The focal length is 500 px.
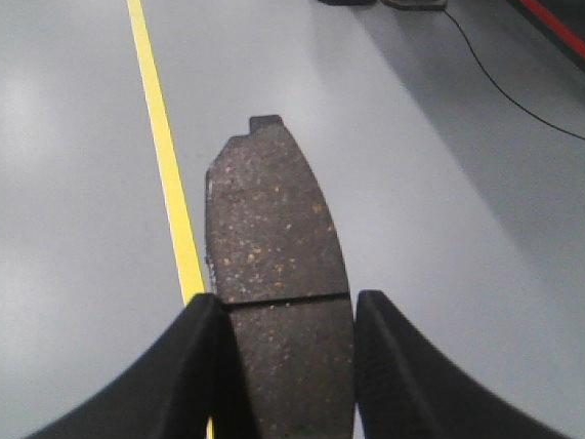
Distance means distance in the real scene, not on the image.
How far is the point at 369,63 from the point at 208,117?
0.811 metres

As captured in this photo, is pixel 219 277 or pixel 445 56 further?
pixel 445 56

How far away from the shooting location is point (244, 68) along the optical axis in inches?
76.72

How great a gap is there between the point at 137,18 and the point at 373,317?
2203 mm

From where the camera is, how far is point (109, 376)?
41.45 inches

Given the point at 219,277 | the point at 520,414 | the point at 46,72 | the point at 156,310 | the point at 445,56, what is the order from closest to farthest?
1. the point at 520,414
2. the point at 219,277
3. the point at 156,310
4. the point at 46,72
5. the point at 445,56

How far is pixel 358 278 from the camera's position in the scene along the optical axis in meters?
1.379

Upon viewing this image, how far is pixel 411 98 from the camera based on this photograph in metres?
2.009

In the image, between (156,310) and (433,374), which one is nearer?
(433,374)

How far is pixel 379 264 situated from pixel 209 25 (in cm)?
131.3

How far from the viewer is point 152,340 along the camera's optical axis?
1.153 meters

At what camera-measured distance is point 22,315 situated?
1151 millimetres

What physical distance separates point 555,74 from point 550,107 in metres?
0.300

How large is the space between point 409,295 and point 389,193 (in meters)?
0.383

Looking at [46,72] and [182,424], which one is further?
[46,72]

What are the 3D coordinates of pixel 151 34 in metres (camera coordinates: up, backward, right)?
(0.739, -1.989, -0.565)

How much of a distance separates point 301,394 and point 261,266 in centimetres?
3.2

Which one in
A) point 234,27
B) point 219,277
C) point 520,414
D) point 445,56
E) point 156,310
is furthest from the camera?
point 445,56

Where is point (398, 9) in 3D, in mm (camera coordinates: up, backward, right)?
(1058, -2520, 531)

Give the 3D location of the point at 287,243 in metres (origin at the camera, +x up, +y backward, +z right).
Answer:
(-0.006, -0.135, -0.001)

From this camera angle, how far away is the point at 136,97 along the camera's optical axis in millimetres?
1706

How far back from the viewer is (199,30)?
6.798 ft

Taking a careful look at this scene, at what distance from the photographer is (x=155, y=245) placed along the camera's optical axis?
1.328 m
